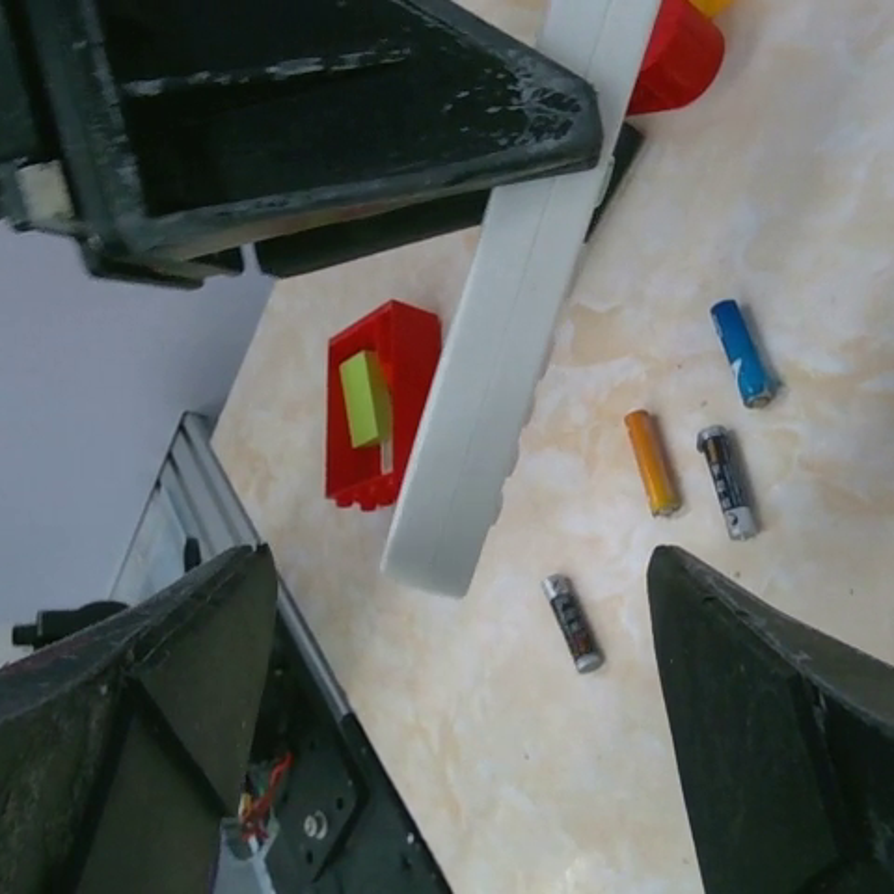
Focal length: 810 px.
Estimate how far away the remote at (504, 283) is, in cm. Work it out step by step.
Real span ~ 1.8 cm
Edges: (470, 273), (563, 301)
Span in pixels = sqrt((563 - 470)**2 + (301 - 273)**2) = 97 px
Distance = focal length * real span / span in pixels = 810 * 1.8 / 97 = 15.0 cm
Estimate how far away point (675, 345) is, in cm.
32.5
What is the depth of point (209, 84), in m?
0.129
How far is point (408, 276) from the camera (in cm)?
47.8
